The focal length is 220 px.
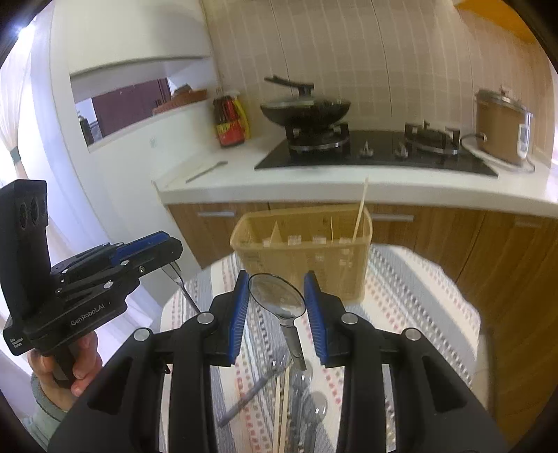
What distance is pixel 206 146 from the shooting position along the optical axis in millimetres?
878

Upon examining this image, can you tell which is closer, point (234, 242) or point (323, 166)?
point (234, 242)

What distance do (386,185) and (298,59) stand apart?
2.461ft

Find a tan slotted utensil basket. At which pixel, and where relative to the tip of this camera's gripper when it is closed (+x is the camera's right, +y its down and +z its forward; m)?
(302, 251), offset (0.029, -0.006, 0.132)

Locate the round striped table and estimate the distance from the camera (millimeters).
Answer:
(412, 296), 296 millimeters

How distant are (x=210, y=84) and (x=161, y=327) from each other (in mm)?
1081

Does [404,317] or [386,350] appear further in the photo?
[404,317]

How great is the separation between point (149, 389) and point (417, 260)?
442 mm

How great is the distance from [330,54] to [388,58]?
10.11 inches

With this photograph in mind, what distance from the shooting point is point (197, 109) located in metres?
0.787

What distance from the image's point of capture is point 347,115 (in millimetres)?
844

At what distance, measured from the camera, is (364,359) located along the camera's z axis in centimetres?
5.7

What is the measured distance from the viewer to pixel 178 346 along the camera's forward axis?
2.37 inches

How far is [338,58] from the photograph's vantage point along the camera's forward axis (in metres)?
0.688

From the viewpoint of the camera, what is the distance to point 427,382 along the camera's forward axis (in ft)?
0.135

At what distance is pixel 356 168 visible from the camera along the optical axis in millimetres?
482

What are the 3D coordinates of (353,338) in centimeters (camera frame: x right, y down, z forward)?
(2.8, 4.1, 6.8)

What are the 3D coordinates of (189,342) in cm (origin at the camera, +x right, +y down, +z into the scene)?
(-3.1, 4.1, 6.3)

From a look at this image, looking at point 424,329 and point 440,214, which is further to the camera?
point 440,214
